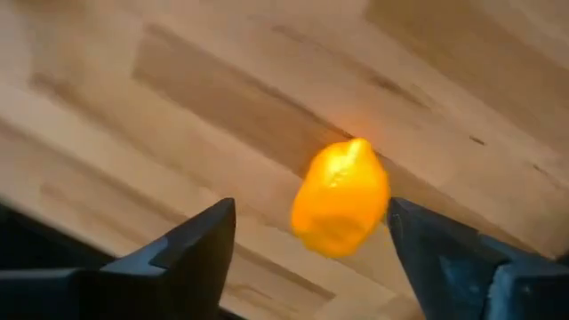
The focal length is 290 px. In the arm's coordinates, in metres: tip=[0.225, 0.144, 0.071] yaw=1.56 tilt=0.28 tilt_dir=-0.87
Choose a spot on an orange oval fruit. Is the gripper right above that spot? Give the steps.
Orange oval fruit: pixel (342, 196)
Spot straight below the gripper: (335, 126)
Offset right in the image ~ 0.009 m
Offset up in the image ~ -0.019 m
Image right, in the arm's axes = (cos(yaw), sin(yaw)) = (cos(1.56), sin(1.56)) = (0.011, 1.000)
Image up, in the arm's axes = (-sin(yaw), cos(yaw)) = (-1.000, 0.011)
Move = offset right * image right + offset up * image up = 0.009 * (0.011, 1.000) + (-0.019) * (-1.000, 0.011) = (0.019, 0.009) m
Goal = tip + move = (0.225, 0.144) + (0.019, 0.009) = (0.244, 0.153) m
Distance to move = sqrt(0.019**2 + 0.009**2) = 0.021 m
Lined up (within 0.02 m)? 0.021 >= 0.02, so no
